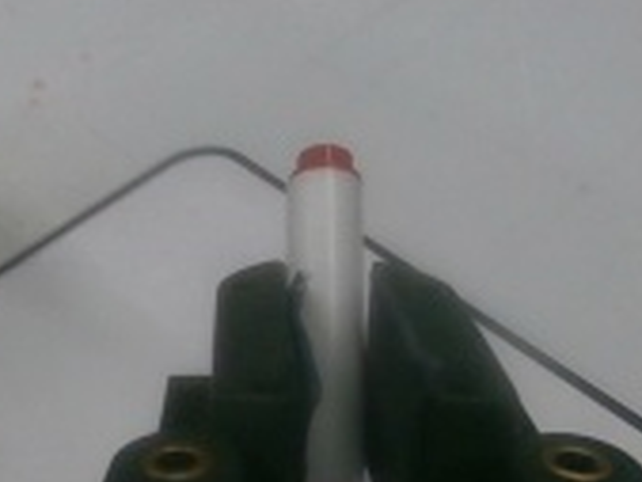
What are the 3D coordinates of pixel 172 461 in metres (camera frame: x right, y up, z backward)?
(-0.013, -0.019, -0.069)

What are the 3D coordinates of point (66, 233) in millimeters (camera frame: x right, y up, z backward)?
(-85, 2, -271)

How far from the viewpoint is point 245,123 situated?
0.30 metres

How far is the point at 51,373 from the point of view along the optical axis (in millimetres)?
229

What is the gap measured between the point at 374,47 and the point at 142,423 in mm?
183

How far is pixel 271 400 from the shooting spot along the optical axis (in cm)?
7.4

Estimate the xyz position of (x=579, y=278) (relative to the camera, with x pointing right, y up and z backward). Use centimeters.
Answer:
(7.2, -1.1, -23.8)

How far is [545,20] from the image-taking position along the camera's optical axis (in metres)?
0.33

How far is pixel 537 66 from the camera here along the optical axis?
0.31 metres

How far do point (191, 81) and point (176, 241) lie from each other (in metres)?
0.09

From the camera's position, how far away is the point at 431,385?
7.4 cm

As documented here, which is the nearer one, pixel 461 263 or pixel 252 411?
pixel 252 411

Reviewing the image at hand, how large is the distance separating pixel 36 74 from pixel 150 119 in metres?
0.07

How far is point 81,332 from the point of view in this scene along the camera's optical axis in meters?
0.24

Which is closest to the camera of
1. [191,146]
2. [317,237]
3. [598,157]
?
[317,237]

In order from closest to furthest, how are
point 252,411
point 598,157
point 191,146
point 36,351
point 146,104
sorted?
1. point 252,411
2. point 36,351
3. point 598,157
4. point 191,146
5. point 146,104

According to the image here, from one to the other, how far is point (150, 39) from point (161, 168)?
8.7cm

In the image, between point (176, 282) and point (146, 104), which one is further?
point (146, 104)

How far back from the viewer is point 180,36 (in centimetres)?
35.3

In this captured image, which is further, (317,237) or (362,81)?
(362,81)

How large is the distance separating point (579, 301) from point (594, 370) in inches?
0.90

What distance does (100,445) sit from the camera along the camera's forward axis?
0.689ft

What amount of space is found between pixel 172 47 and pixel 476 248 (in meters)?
0.17
